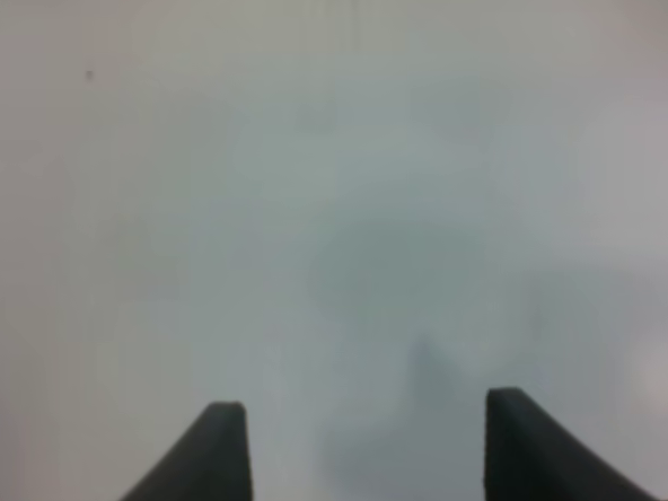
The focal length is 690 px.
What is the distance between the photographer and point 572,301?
0.350 m

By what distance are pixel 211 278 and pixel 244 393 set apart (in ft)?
0.199

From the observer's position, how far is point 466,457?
0.337 m

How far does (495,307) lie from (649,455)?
102 millimetres

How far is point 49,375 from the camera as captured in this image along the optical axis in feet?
1.120

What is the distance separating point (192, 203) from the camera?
35.6 centimetres

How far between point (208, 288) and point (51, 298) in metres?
0.078

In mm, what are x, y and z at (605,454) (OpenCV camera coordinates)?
(132, 99, 337)

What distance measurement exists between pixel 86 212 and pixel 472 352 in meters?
0.209

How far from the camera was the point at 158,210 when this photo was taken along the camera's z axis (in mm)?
355

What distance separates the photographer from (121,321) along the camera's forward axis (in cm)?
34.9

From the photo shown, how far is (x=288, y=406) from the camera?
341 millimetres

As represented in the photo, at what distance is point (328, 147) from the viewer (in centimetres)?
35.9

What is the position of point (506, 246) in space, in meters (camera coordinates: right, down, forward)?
(0.088, -0.002, 0.352)

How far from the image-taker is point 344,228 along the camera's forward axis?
0.355 metres

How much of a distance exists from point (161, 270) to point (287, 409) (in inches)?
3.74

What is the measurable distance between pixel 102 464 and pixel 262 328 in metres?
0.098

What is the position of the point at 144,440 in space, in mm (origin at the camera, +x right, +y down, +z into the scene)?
(-91, 91, 333)
